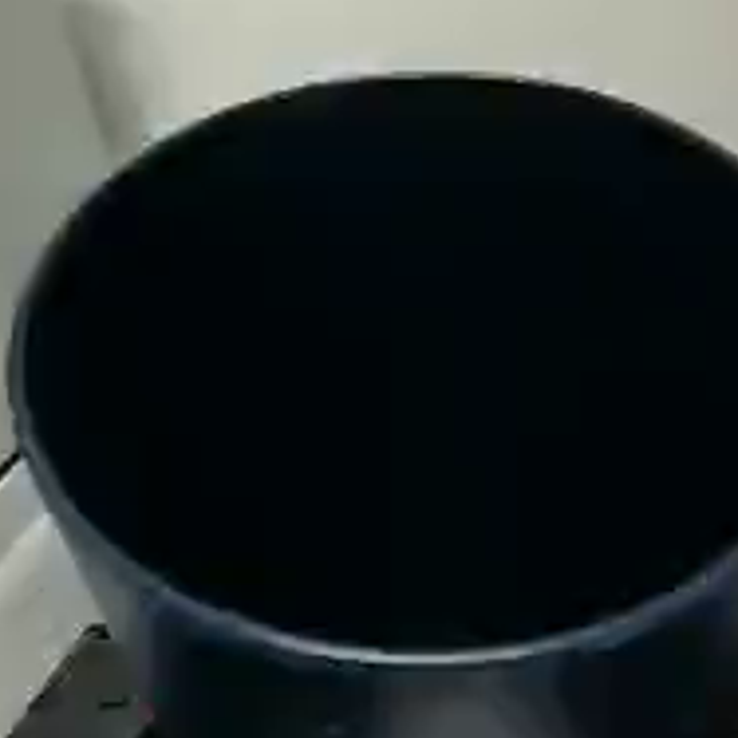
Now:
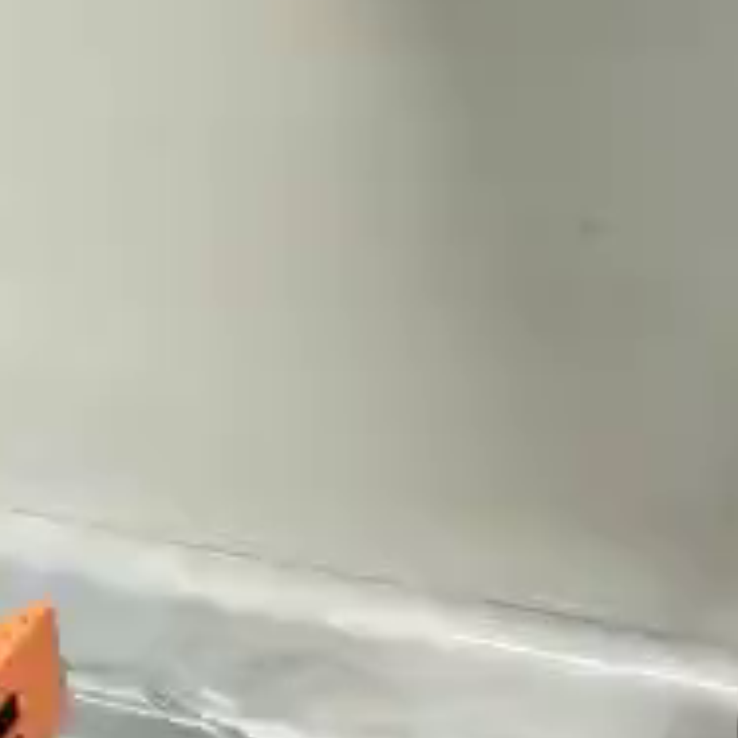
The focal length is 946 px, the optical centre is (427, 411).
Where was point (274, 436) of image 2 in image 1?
[605, 42]
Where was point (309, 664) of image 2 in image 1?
hidden
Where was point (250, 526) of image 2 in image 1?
hidden
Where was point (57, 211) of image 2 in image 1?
out of view
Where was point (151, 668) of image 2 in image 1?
hidden
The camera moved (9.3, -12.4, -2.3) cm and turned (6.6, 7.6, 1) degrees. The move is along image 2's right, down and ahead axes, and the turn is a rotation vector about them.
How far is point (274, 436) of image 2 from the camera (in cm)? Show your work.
Same point in image 1: (605, 42)
Lens distortion: small
With the camera's turn undone = (605, 42) rotated by (-6.6, -7.6, -1) degrees = (468, 165)
Parallax in y = 165 - 436 = -271 px
Pixels from centre = 165 - 411 = -246 px
Depth = (focal length * move down - pixels from centre * move ahead) / parallax = (946 * (-12.4) - (-246) * (-2.3)) / (-271) = (-11730.4 - 565.8) / (-271) = -12296.2 / (-271) = 45.4 cm
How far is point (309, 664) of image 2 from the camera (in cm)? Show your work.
Same point in image 1: hidden, so can't triangulate
Estimated depth ~ 49.5 cm
